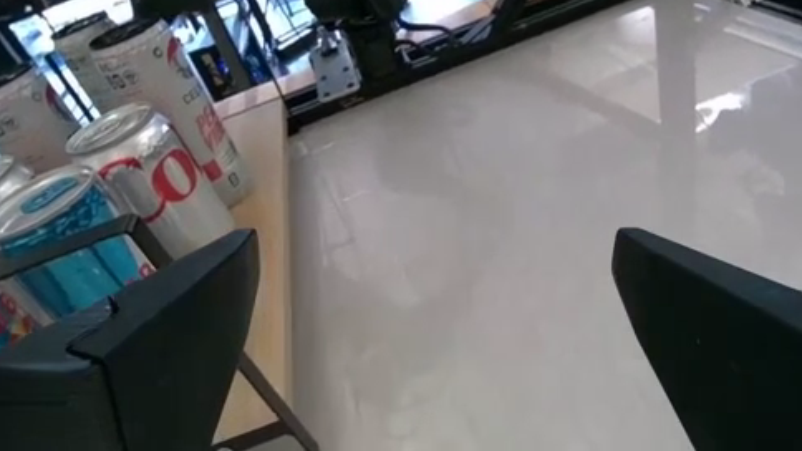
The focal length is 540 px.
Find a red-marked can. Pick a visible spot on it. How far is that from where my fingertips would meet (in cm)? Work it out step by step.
Where the fingertips would meet: pixel (437, 253), depth: about 11.0 cm
Red-marked can: pixel (130, 146), depth: about 31.2 cm
Forward = object depth - fingertip depth = 31.2 - 11.0 = 20.2 cm
Right of the fingertips: about -16.1 cm
Down from the fingertips: about -2.6 cm
Distance = sqrt(forward^2 + right^2 + down^2) = sqrt(20.2^2 + (-16.1)^2 + (-2.6)^2) = 26.0 cm
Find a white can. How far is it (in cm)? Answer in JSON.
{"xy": [72, 38], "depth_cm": 38.9}
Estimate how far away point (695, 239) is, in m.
0.344
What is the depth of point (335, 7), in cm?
58.7
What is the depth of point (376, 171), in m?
0.519
